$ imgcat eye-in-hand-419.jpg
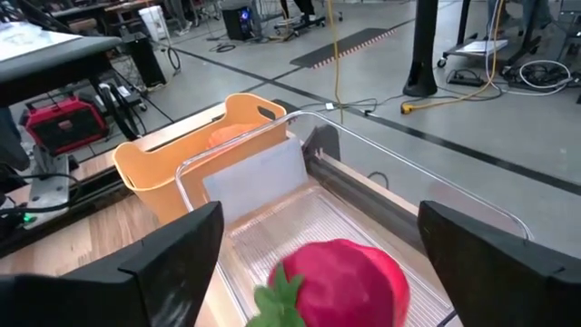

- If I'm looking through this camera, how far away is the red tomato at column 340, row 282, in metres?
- 0.14 m
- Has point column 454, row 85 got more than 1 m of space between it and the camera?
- yes
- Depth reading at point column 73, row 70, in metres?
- 0.68 m
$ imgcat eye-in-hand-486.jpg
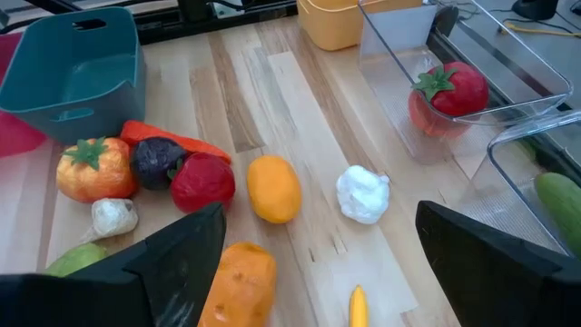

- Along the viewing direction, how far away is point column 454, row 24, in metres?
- 0.45 m
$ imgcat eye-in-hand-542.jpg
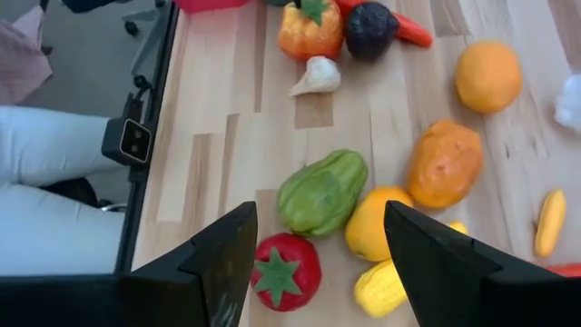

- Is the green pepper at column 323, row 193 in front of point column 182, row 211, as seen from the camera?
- yes
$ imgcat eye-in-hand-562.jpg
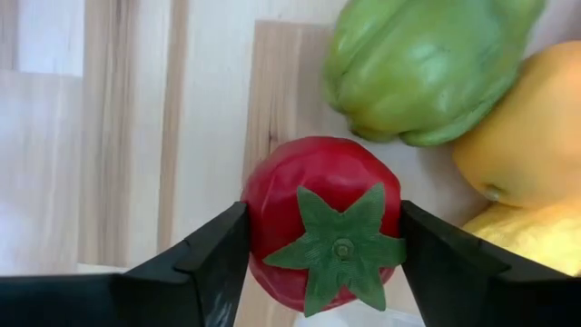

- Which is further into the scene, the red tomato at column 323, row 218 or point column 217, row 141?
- point column 217, row 141
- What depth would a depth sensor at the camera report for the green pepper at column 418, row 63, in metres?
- 0.09 m
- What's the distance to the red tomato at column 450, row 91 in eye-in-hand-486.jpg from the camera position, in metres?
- 0.28 m
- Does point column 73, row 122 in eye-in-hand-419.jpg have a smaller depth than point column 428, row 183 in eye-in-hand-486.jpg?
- no
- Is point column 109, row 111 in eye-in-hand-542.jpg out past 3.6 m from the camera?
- no
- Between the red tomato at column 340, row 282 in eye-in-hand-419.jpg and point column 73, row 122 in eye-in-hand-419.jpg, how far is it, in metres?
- 3.01 m
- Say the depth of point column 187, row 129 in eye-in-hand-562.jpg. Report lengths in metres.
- 0.15 m
